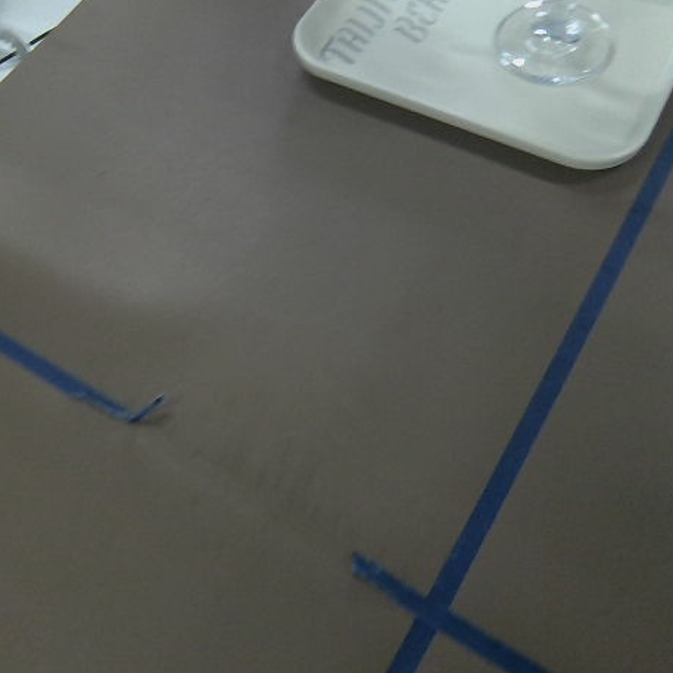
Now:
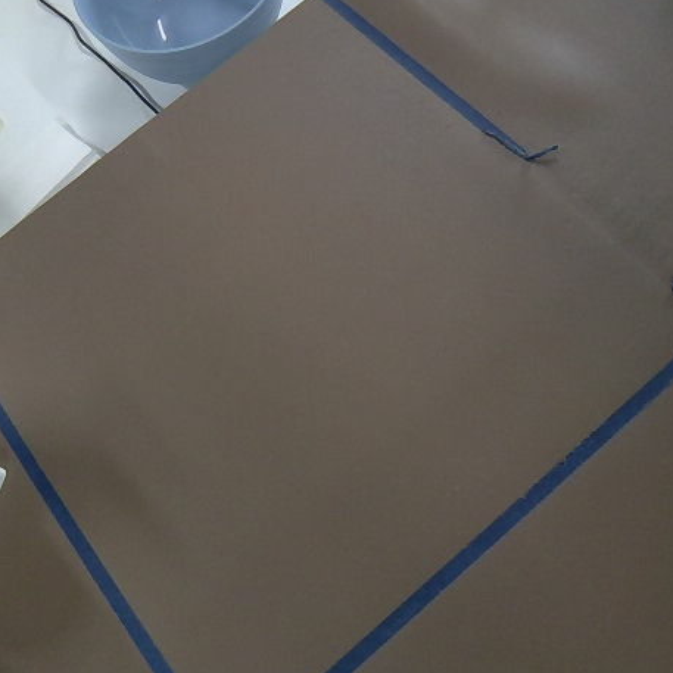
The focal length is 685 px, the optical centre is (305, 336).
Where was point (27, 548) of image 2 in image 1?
out of view
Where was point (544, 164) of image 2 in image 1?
[153, 423]
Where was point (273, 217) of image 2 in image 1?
out of view
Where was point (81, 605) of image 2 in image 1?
out of view
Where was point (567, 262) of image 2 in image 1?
[206, 570]
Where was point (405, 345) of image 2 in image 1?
out of view
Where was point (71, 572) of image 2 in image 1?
out of view
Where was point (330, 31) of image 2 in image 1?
out of view
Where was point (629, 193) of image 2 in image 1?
[271, 439]
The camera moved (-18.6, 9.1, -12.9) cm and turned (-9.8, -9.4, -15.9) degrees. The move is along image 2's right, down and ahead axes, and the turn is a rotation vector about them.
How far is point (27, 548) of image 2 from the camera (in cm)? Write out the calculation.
In image 1: out of view, so can't triangulate
Depth ~ 45.2 cm
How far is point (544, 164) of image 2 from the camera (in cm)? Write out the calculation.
In image 1: (153, 423)
Lens distortion: small
With the camera's turn undone = (153, 423) rotated by (9.8, 9.4, 15.9) degrees = (265, 277)
Disparity in x = 265 - 544 = -279 px
Pixels from centre = 265 - 305 = -40 px
Depth = (focal length * move right - pixels from centre * move ahead) / disparity = (685 * (-18.6) - (-40) * (-12.9)) / (-279) = (-12741 - 516) / (-279) = -13257 / (-279) = 47.5 cm
